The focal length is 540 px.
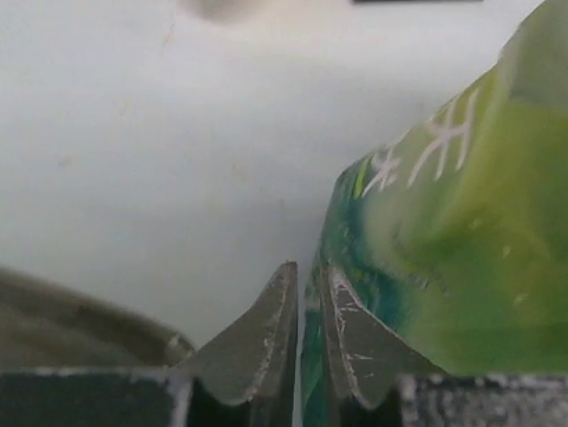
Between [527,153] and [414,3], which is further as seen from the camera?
[414,3]

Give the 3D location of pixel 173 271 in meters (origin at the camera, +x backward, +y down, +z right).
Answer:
(-0.339, 0.036, -0.067)

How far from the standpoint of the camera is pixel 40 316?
0.850ft

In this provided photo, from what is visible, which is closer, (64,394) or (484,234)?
(64,394)

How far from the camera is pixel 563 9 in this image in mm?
133

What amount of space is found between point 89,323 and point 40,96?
17.8 centimetres

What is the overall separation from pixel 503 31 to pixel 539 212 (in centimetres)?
30.2

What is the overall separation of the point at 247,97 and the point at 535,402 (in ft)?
1.145

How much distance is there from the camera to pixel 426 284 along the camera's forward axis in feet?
0.571

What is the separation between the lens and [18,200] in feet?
1.137

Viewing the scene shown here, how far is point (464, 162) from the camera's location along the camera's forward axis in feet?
0.480

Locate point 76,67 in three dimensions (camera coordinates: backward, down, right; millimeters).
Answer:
(-370, -98, -138)

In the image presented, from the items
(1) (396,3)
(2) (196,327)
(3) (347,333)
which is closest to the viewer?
(3) (347,333)

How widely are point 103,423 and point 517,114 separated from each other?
0.125m

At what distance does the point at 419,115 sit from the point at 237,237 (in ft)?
0.490

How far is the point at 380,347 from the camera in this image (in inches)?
3.51

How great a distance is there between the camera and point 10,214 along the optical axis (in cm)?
34.5

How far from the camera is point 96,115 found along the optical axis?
0.362 m

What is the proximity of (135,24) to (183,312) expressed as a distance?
20.1cm

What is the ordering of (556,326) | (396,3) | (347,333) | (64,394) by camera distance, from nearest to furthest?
(64,394)
(347,333)
(556,326)
(396,3)

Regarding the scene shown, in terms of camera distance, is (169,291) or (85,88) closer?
(169,291)

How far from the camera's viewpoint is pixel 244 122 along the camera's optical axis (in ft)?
1.192

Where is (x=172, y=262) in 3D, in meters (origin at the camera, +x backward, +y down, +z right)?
(-0.340, 0.031, -0.068)
